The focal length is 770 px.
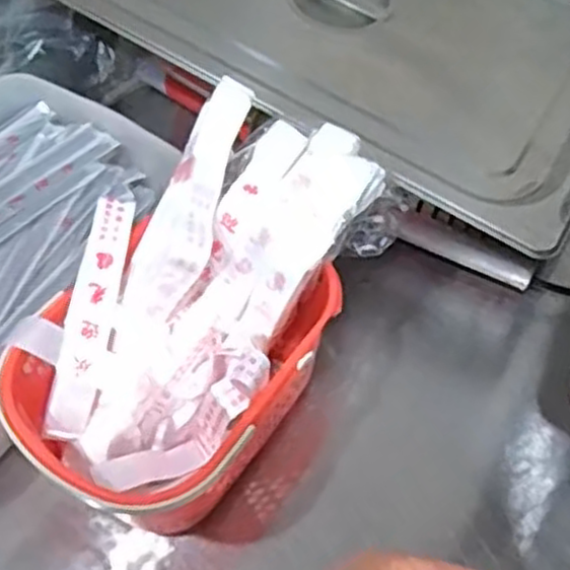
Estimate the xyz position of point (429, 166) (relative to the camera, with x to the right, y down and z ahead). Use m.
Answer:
(0.115, -0.094, 0.610)

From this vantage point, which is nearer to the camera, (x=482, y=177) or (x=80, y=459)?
(x=80, y=459)

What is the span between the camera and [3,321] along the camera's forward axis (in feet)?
1.870

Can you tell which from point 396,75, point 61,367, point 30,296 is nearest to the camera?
point 61,367

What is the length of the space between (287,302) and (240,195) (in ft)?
0.267

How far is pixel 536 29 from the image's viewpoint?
26.76 inches

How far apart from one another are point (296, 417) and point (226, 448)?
0.505 feet

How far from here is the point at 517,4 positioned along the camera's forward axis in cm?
68.7

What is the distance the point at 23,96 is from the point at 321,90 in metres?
0.272

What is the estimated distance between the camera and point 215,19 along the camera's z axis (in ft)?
2.151

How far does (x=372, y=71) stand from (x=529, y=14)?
0.162 m

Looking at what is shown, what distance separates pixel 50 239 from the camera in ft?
2.008

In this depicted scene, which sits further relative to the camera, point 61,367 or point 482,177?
point 482,177

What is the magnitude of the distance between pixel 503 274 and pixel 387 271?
0.097m

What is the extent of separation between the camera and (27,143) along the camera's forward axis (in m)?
0.661

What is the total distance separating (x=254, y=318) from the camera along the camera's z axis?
1.763 ft

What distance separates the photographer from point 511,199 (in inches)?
23.45

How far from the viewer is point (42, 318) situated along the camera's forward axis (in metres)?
0.509

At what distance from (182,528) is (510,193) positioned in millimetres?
350

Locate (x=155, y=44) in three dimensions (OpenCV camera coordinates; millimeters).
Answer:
(-109, -202, 626)

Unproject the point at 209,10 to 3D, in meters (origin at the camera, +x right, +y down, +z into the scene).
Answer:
(-0.067, -0.243, 0.660)

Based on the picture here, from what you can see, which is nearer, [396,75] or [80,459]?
[80,459]

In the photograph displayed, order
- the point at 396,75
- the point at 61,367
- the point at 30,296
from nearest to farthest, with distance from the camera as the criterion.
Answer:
the point at 61,367 → the point at 30,296 → the point at 396,75
